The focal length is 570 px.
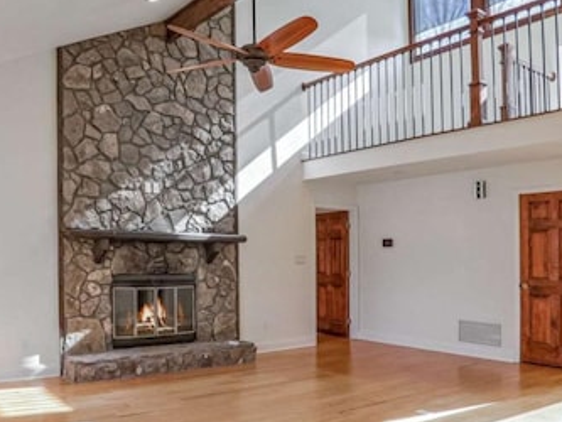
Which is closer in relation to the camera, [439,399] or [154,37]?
[439,399]

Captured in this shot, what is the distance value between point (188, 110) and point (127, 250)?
1914mm

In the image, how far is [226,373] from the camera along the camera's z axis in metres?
6.11

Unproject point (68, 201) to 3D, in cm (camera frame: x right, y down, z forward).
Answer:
(-230, -10, 607)

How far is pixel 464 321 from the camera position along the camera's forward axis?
285 inches

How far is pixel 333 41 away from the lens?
8.58m

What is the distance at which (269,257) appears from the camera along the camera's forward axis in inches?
303

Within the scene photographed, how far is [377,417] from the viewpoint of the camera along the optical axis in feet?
14.6

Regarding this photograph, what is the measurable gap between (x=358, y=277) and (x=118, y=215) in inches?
151

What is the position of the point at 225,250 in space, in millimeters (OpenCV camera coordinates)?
(-719, 513, 7246)

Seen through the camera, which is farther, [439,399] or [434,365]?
[434,365]

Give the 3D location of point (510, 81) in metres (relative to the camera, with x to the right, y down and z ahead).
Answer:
(2.77, -1.55, 7.20)

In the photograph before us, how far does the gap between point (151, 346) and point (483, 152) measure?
417cm

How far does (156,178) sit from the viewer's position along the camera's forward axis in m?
6.75

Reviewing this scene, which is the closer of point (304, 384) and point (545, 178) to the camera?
point (304, 384)

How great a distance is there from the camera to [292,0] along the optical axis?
8175mm

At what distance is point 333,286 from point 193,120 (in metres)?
3.47

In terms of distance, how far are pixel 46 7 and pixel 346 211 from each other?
5.29m

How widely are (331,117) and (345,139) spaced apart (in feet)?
1.20

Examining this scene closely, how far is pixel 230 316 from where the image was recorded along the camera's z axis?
723 centimetres

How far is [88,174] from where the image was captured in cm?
623
